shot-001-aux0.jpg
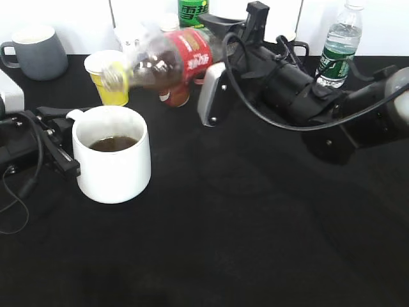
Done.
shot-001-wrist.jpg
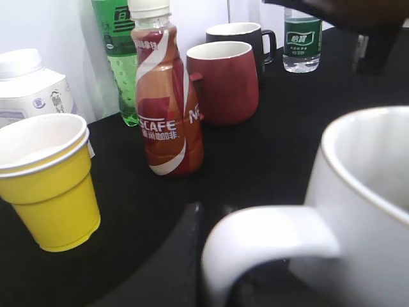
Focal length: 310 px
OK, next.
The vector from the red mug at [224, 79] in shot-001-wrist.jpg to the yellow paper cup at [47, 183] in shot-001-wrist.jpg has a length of 213mm.
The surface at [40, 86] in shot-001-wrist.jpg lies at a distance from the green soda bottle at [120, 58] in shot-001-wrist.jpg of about 100mm.
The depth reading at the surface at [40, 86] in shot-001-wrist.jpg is 278mm.
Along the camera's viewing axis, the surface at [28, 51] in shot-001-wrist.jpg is 284mm out.
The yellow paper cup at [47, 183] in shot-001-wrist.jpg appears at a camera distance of 198mm.
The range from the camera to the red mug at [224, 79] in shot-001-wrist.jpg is 346mm.
